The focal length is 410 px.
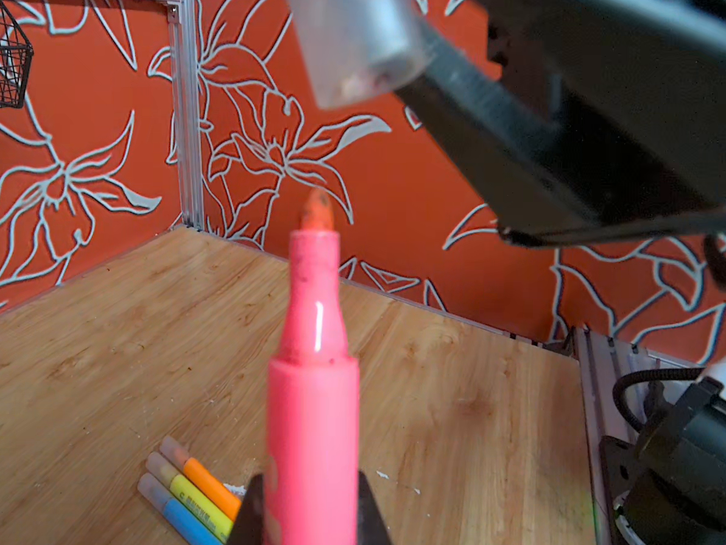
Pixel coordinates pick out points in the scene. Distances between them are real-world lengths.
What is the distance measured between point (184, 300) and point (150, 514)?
1.021 feet

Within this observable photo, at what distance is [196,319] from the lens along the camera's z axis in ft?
1.807

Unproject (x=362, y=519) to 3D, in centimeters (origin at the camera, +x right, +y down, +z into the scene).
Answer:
(-0.1, 4.4, 8.0)

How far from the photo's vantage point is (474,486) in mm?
418

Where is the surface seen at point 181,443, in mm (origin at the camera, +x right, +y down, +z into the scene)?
(-183, 160, 392)

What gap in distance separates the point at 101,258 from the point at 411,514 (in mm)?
615

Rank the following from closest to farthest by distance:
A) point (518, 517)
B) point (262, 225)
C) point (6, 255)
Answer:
point (518, 517) < point (6, 255) < point (262, 225)

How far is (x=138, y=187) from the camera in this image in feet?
2.289

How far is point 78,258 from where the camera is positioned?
0.616 m

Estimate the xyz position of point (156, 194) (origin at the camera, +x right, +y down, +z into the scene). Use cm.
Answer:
(-40.6, -14.4, 74.6)

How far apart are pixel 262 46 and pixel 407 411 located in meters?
0.576

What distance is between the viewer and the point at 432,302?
750 mm

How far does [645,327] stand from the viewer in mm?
657

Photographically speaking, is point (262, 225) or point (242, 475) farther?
point (262, 225)

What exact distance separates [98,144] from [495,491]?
0.696 m

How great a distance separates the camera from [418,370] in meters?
0.541

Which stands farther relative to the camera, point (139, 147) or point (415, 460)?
point (139, 147)

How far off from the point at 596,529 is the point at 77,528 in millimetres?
447

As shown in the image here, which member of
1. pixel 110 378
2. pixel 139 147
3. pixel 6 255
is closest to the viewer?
pixel 110 378

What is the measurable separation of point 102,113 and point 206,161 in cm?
22.5

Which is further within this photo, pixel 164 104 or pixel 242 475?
pixel 164 104

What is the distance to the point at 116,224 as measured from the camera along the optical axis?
2.208ft

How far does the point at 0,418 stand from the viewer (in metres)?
0.371
